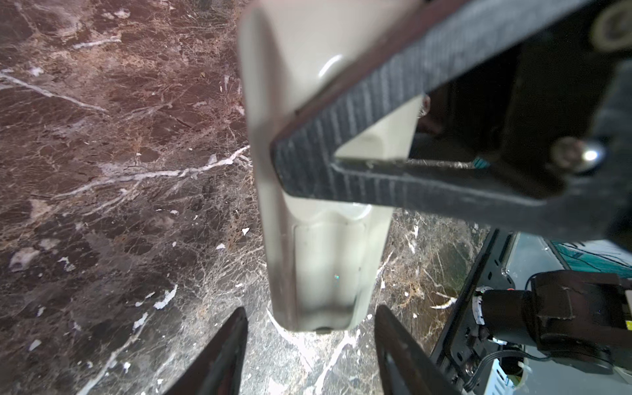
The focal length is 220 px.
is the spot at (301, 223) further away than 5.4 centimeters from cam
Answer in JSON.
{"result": true}
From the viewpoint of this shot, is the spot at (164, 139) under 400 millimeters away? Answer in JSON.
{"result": true}
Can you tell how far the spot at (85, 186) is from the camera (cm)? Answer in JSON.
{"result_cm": 19.5}
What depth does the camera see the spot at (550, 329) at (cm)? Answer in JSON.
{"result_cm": 23.3}
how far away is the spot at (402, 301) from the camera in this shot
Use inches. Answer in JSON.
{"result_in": 11.5}
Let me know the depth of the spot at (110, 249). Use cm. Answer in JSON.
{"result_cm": 18.9}
